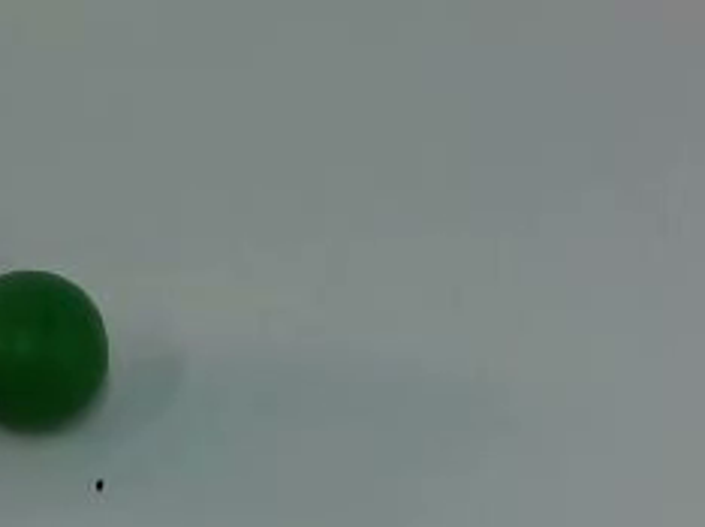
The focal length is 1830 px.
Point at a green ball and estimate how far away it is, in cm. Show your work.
Pixel: (22, 335)
Endpoints: (27, 272), (27, 429)
Apparent size = 429 − 272 = 157 px
Actual size ≈ 4.3 cm
Depth = focal length × actual size ÷ apparent size = 1830 × 4.3 ÷ 157 = 50.1 cm
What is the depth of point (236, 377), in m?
0.522
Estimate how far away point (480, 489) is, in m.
0.492
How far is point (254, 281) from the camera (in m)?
0.546
